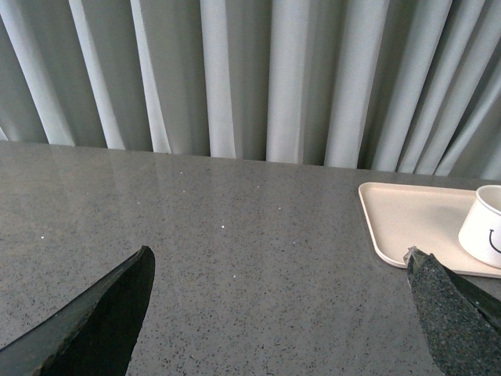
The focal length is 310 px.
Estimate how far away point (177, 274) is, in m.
0.405
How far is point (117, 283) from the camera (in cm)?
7.9
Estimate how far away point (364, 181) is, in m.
0.633
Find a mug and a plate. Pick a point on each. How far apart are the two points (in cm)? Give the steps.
Mug: pixel (487, 227), depth ≈ 39.5 cm
Plate: pixel (407, 223), depth ≈ 51.0 cm
Difference in the image plane ≈ 4.5 cm
Depth difference = 51.0 - 39.5 = 11.5 cm
Total distance = sqrt(difference in the image plane^2 + depth difference^2) = sqrt(4.5^2 + 11.5^2) = 12.3 cm
